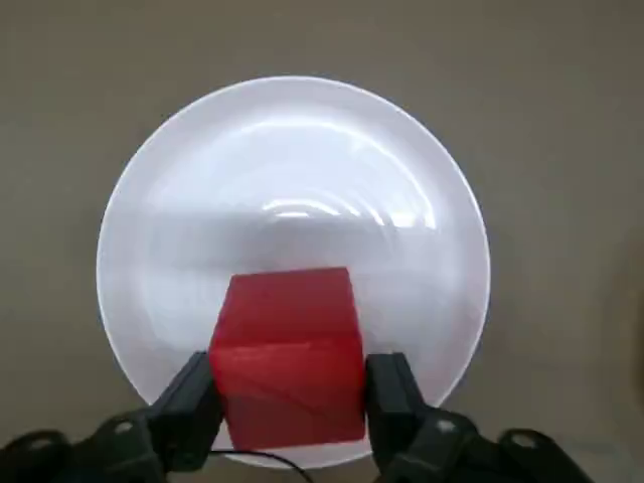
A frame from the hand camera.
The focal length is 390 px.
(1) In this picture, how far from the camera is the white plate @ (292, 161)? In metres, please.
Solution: about 0.192 metres
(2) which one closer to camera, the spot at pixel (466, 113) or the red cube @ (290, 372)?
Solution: the red cube @ (290, 372)
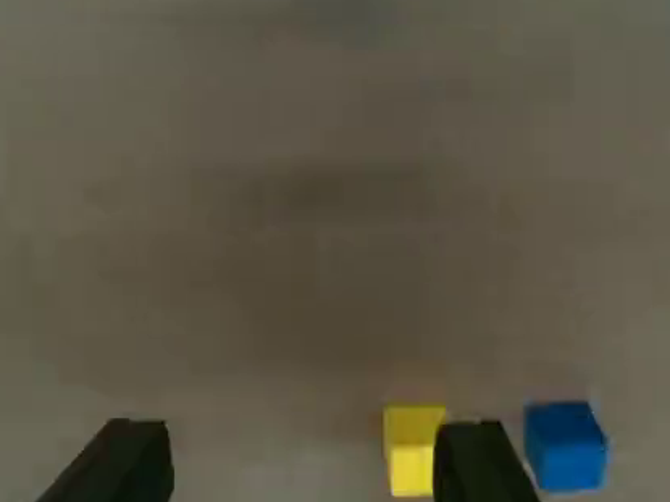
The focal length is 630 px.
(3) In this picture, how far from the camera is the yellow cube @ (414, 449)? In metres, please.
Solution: about 0.466 metres
